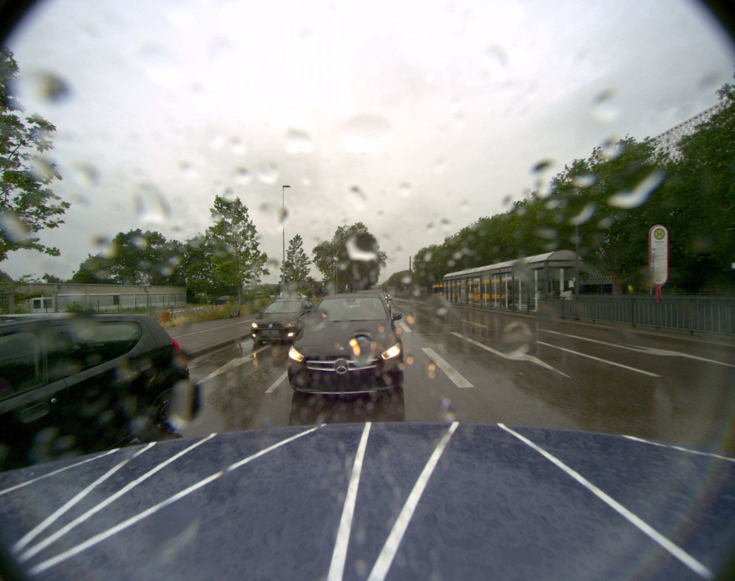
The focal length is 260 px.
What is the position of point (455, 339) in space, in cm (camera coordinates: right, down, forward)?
(291, 153, 864)

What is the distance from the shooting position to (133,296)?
43.0 meters

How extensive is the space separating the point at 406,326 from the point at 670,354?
313 inches

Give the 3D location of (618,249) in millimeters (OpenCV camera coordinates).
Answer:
(30732, -5442, 31834)

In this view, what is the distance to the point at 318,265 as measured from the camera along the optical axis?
60.8 m

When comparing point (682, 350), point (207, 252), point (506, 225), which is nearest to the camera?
point (682, 350)

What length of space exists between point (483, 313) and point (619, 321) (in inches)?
329

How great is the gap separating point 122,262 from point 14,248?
67.5m

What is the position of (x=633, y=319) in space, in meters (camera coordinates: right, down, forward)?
(8.34, 0.81, 8.14)

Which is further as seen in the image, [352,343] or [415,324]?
[415,324]

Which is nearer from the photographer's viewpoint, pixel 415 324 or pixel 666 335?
pixel 666 335

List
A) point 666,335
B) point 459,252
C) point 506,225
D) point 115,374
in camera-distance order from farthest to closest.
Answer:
point 459,252 > point 506,225 > point 666,335 > point 115,374

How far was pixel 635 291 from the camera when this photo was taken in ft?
182

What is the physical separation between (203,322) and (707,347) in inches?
725

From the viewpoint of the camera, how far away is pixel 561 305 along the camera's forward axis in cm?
1124

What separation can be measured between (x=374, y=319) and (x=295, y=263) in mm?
26256

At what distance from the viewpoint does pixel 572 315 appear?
1047cm

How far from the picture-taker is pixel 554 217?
3504cm

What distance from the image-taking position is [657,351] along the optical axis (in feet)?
20.7

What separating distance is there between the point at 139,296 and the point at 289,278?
1315 inches

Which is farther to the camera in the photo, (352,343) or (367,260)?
(367,260)

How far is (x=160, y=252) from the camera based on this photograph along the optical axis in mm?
56166

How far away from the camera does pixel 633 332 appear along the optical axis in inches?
316
